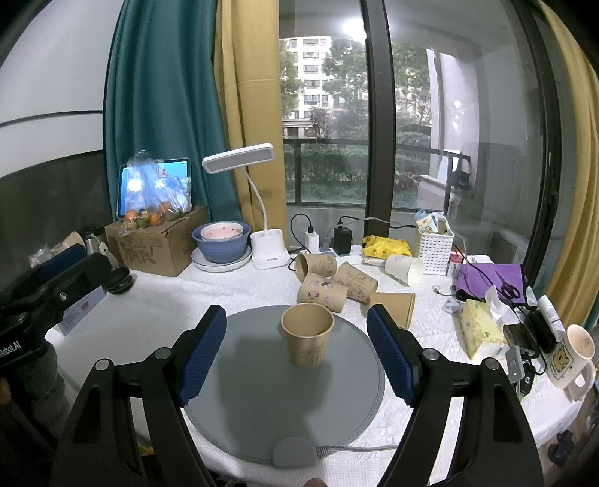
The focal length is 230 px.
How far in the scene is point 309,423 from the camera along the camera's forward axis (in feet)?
0.72

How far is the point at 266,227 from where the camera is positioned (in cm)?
62.9

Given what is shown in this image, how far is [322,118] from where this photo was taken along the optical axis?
2.038ft

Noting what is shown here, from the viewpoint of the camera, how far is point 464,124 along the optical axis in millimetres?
536

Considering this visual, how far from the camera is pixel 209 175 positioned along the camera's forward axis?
60.5 cm

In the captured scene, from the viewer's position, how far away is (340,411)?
0.773 feet

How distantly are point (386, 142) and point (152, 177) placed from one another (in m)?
0.68

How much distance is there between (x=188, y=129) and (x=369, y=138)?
54.1 cm

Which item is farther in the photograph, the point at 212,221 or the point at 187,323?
the point at 212,221

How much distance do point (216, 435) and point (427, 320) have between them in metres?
0.41

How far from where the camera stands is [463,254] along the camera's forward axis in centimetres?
52.1

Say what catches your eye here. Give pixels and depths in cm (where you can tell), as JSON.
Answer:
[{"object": "cardboard box", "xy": [157, 240], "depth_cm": 48.3}, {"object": "tissue pack", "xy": [481, 328], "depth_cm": 27.5}, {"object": "brown paper cup", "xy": [308, 333]}, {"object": "white desk lamp", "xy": [268, 251], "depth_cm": 62.5}, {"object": "round grey mat", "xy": [262, 405], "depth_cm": 24.6}, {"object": "bear mug", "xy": [573, 356]}]

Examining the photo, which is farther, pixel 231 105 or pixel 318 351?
pixel 231 105

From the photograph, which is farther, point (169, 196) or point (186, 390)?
point (169, 196)

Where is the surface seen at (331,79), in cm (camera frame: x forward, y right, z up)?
(56.3, 10.3, 49.9)

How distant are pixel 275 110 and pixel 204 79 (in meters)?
0.21

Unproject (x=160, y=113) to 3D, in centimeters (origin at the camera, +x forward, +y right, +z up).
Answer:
(52.1, -41.5, 39.4)

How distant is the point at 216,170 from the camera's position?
452 millimetres
